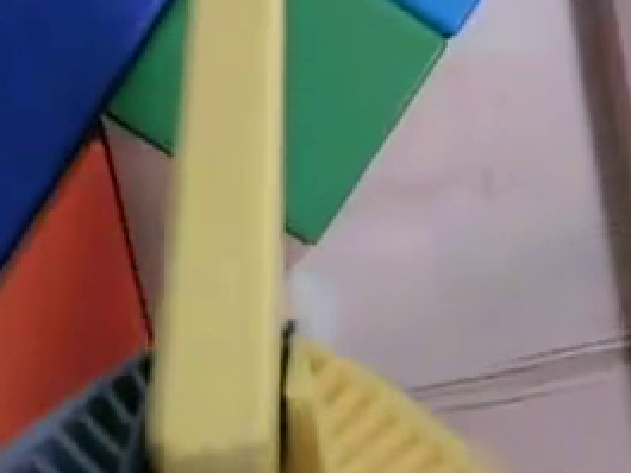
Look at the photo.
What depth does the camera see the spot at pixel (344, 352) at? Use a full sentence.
By my estimate, the spot at pixel (344, 352) is 0.170 m from the camera.
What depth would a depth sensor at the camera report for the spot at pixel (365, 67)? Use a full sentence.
Relative to the camera, the spot at pixel (365, 67) sits at a depth of 0.168 m.
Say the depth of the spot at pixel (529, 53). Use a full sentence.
The spot at pixel (529, 53) appears at a camera distance of 0.169 m.
